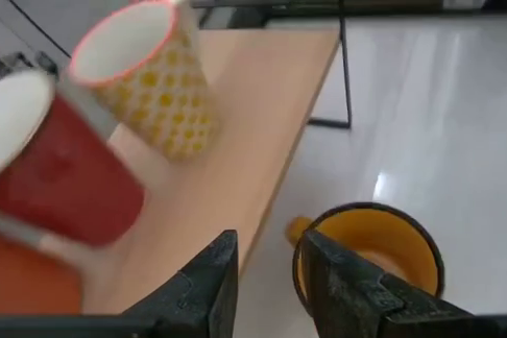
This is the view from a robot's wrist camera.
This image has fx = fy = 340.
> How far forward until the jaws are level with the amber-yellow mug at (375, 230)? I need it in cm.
17.4 centimeters
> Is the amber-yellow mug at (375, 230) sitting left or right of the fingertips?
right
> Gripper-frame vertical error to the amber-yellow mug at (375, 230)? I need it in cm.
down: 7.9 centimeters
